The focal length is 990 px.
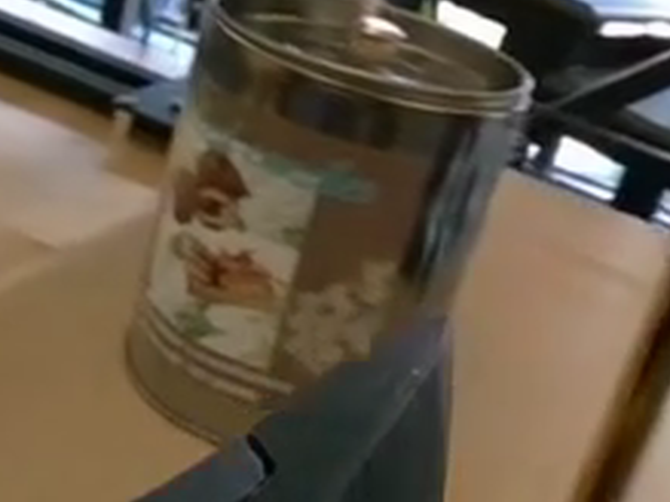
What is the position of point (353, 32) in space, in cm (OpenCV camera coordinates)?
(0.5, -5.2, 23.7)

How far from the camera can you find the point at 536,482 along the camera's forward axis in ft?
0.83

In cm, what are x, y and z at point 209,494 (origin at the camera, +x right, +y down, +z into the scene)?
(-0.8, 1.6, 7.0)

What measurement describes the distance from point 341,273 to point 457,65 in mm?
63

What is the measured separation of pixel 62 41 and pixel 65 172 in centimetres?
21.9

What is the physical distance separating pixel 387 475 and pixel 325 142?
12.9 cm

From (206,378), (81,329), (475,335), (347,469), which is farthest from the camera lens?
(475,335)

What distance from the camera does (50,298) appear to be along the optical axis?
0.904ft

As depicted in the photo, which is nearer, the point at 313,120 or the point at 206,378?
the point at 313,120

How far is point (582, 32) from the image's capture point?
102.2 cm

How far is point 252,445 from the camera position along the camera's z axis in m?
0.08

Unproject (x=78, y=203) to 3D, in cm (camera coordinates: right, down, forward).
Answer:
(-15.5, -3.1, 65.5)

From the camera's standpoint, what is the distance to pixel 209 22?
0.22 m

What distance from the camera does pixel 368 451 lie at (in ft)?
0.24

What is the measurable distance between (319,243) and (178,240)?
0.03 meters

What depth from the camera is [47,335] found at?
0.856ft

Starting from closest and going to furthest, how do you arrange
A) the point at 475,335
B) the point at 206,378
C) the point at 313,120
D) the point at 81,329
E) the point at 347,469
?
the point at 347,469
the point at 313,120
the point at 206,378
the point at 81,329
the point at 475,335

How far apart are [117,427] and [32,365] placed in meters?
0.03

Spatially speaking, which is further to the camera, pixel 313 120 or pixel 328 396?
pixel 313 120

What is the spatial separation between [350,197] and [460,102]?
0.03 m

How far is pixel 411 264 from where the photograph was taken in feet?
0.71

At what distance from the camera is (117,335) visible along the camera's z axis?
26.8cm

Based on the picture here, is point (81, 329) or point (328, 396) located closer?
point (328, 396)
